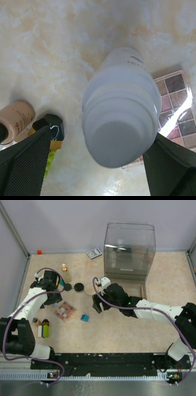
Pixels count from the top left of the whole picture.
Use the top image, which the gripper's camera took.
The distance from the fingertips to the tan tube seen at [9, 121] is 0.11 m.
To line the gripper up with the upright white bottle seen at [121, 110], it needs to move 0.01 m right.
